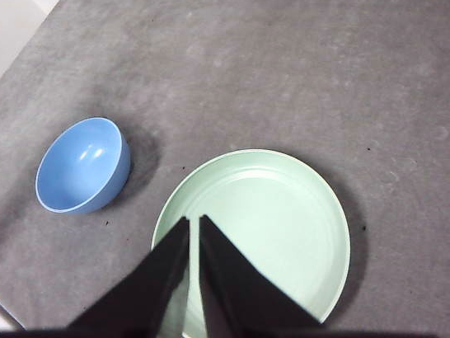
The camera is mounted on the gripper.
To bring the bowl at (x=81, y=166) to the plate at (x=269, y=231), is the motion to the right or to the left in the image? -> right
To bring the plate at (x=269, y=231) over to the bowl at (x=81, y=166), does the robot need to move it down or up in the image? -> up
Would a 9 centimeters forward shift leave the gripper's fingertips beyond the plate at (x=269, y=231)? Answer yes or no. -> No.
